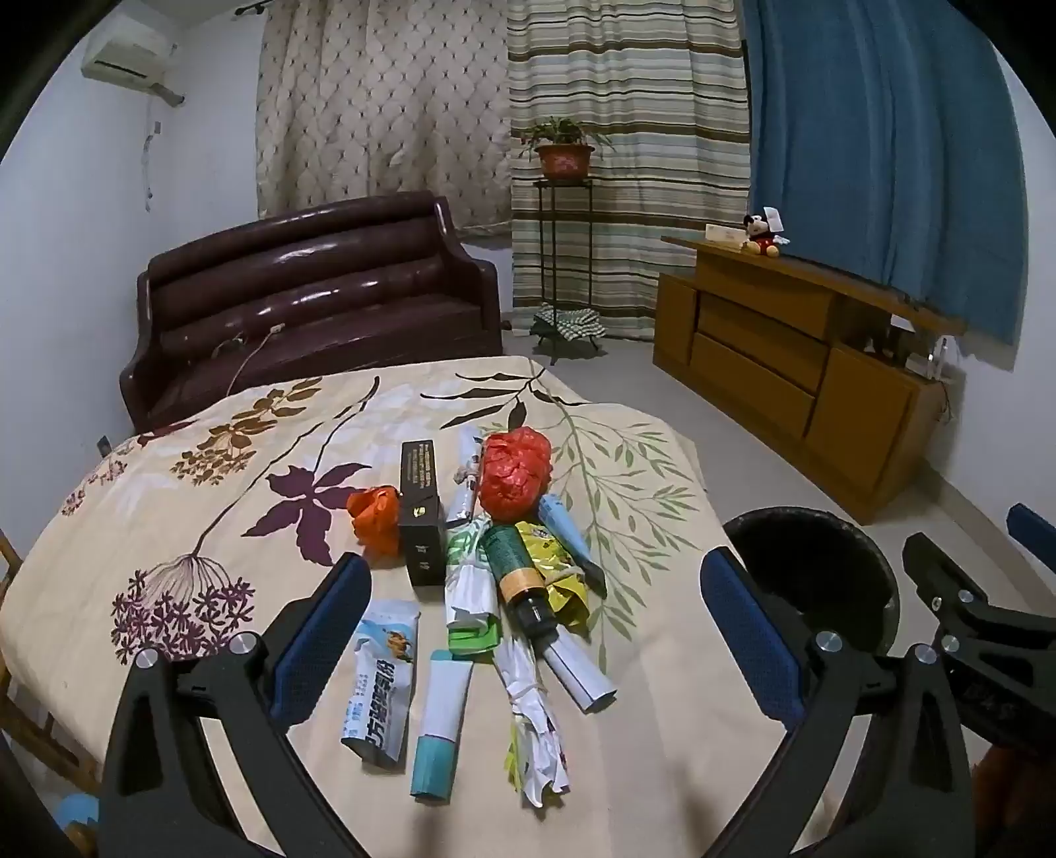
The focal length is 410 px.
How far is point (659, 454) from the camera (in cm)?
34.6
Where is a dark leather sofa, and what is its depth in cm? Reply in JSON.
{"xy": [317, 297], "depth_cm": 176.4}
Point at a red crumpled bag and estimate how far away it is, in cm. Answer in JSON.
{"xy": [515, 476], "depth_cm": 27.4}
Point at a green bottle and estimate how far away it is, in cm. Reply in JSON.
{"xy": [519, 575], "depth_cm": 20.9}
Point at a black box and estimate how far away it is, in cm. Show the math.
Position in the image: (421, 522)
Opposite edges: (399, 515), (443, 512)
Apparent size = sqrt((443 - 399)^2 + (515 - 512)^2) = 44 px
True size: about 2.5 cm
Depth = focal length * true size / apparent size = 410 * 2.5 / 44 = 23.3 cm
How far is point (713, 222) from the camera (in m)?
1.798
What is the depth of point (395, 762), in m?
0.134
